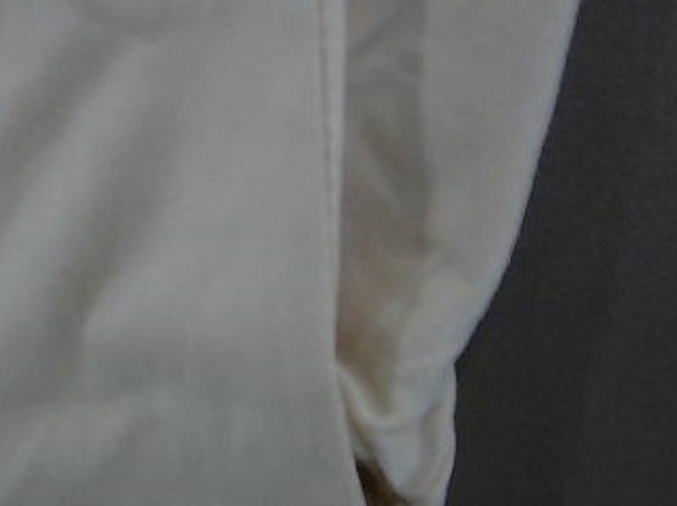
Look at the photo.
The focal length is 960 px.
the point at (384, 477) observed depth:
0.158 m
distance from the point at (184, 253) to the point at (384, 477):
0.048 m
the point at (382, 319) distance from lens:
0.156 m
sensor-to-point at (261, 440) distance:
0.158 m
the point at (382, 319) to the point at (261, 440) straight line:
0.028 m
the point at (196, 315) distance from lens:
0.155 m
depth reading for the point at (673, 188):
0.154 m
